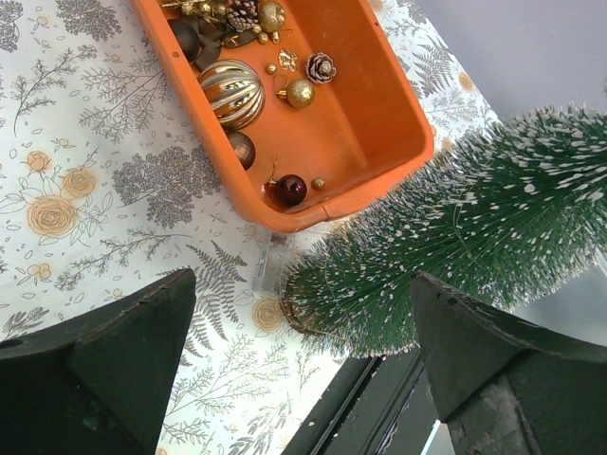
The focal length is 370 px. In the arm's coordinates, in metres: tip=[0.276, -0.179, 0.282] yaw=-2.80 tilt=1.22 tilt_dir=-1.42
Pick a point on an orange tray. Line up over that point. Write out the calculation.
Orange tray: pixel (363, 135)
Going straight down, the gripper lands at: (179, 319)
Offset right in the image ≈ 0.218 m
Offset up in the image ≈ 0.265 m
Image right, in the arm's axes = (cos(yaw), sin(yaw)) = (cos(-2.80), sin(-2.80)) = (-0.942, -0.335)
Image up, in the arm's axes = (-sin(yaw), cos(yaw)) = (0.335, -0.942)
Move = offset right × image right + offset up × image up = 0.218 × (-0.942, -0.335) + 0.265 × (0.335, -0.942) = (-0.117, -0.323) m
Target = tip + move = (0.276, -0.179) + (-0.117, -0.323) = (0.159, -0.502) m
Distance to move = √((-0.117)² + (-0.323)²) = 0.344 m
Already lined up (within 0.02 m)? 0.344 ≥ 0.02, so no
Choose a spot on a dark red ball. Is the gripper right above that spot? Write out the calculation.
Dark red ball: pixel (291, 190)
Going straight down, the gripper lands at: (179, 319)
Offset right in the image ≈ 0.103 m
Offset up in the image ≈ 0.150 m
Image right, in the arm's axes = (cos(yaw), sin(yaw)) = (cos(-2.80), sin(-2.80)) = (-0.942, -0.335)
Image up, in the arm's axes = (-sin(yaw), cos(yaw)) = (0.335, -0.942)
Move = offset right × image right + offset up × image up = 0.103 × (-0.942, -0.335) + 0.150 × (0.335, -0.942) = (-0.047, -0.176) m
Target = tip + move = (0.276, -0.179) + (-0.047, -0.176) = (0.229, -0.355) m
Distance to move = √((-0.047)² + (-0.176)²) = 0.182 m
Lined up (within 0.02 m)? 0.182 ≥ 0.02, so no
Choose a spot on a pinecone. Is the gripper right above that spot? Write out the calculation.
Pinecone: pixel (321, 70)
Going straight down, the gripper lands at: (179, 319)
Offset right in the image ≈ 0.140 m
Offset up in the image ≈ 0.334 m
Image right, in the arm's axes = (cos(yaw), sin(yaw)) = (cos(-2.80), sin(-2.80)) = (-0.942, -0.335)
Image up, in the arm's axes = (-sin(yaw), cos(yaw)) = (0.335, -0.942)
Move = offset right × image right + offset up × image up = 0.140 × (-0.942, -0.335) + 0.334 × (0.335, -0.942) = (-0.020, -0.362) m
Target = tip + move = (0.276, -0.179) + (-0.020, -0.362) = (0.256, -0.541) m
Distance to move = √((-0.020)² + (-0.362)²) = 0.363 m
Lined up (within 0.02 m)? 0.363 ≥ 0.02, so no
